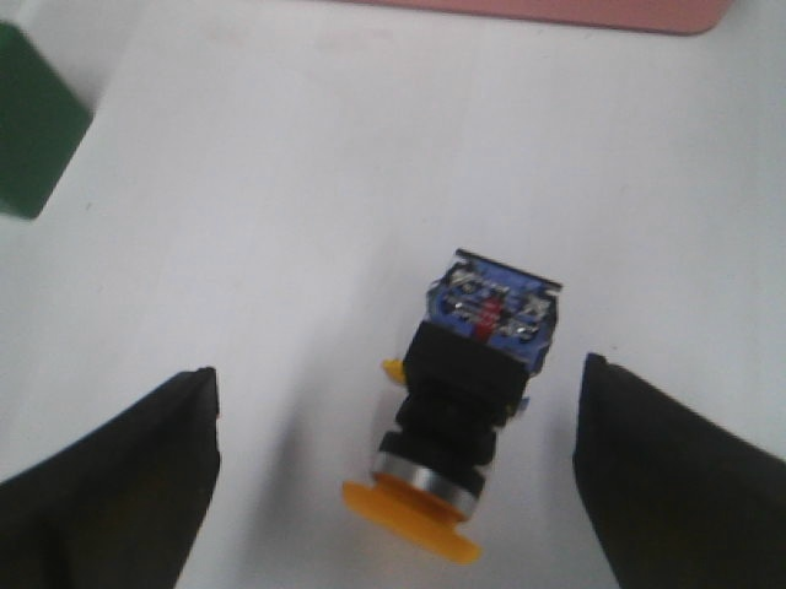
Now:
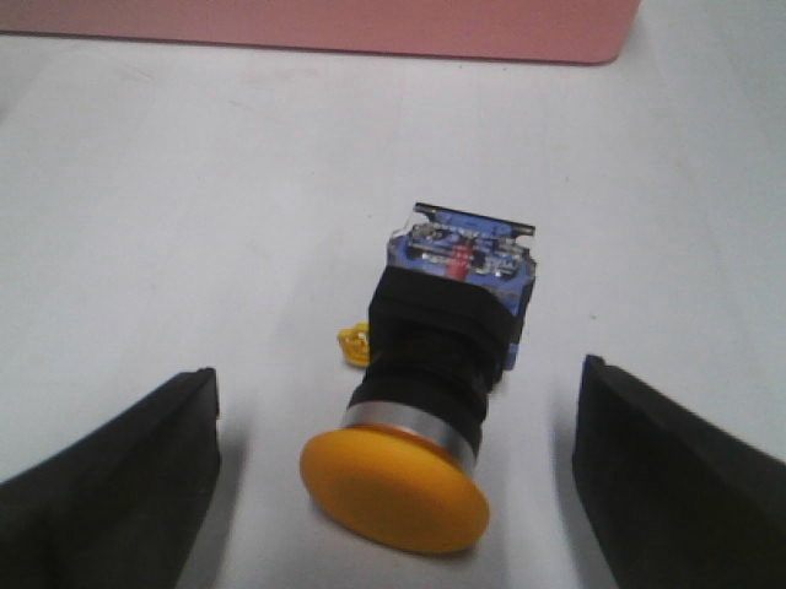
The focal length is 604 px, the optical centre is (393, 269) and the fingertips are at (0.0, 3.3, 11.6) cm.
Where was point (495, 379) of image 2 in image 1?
[509, 416]
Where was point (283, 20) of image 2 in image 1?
out of view
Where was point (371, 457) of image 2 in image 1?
[383, 519]
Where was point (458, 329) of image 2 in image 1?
[474, 391]
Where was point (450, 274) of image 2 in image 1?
[475, 335]
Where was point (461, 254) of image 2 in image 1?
[488, 313]
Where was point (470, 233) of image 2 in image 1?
[501, 288]
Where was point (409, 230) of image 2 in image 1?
[447, 279]
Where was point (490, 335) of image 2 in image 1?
[501, 395]
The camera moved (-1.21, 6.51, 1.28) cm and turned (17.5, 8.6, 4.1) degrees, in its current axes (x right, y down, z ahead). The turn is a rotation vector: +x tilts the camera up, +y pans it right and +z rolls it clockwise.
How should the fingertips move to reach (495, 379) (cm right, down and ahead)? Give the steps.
Same point in image 1: (509, 416)
Lens distortion: small
Corrected for the turn = (509, 416) rotated by (-17.5, -8.6, -4.1) degrees = (444, 622)
Disparity in y = 622 − 379 = 243 px
Pixels from centre = 622 − 269 = 353 px
Depth = (focal length × move down − pixels from centre × move ahead) ÷ disparity = (604 × 6.51 − 353 × 1.28) ÷ 243 = (3932.04 − 451.84) ÷ 243 = 3480.2 ÷ 243 = 14.3 cm
Right of the camera = (x − centre x) × depth ÷ focal length = (495 − 393) × 14.3 ÷ 604 = 2.4 cm
Down from the camera = (y − centre y) × depth ÷ focal length = (379 − 269) × 14.3 ÷ 604 = 2.6 cm
From the fingertips = (right, down, depth) − fingertips = (2.4, 2.6, 14.3) − (0.0, 3.3, 11.6) = (2.4, -0.7, 2.7) cm
If I closed now, would that point be between the fingertips? no
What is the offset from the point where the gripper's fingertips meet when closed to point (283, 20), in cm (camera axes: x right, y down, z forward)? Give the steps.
Same point in image 1: out of view, so can't triangulate
Estimated depth ≈ 24.4 cm
Right of the camera = (x − centre x) × depth ÷ focal length = (283 − 393) × 24.4 ÷ 604 = -4.4 cm
Down from the camera = (y − centre y) × depth ÷ focal length = (20 − 269) × 24.4 ÷ 604 = -10.1 cm
From the fingertips = (right, down, depth) − fingertips = (-4.4, -10.1, 24.4) − (0.0, 3.3, 11.6) = (-4.4, -13.4, 12.8) cm
If I closed now, would that point be between the fingertips? no
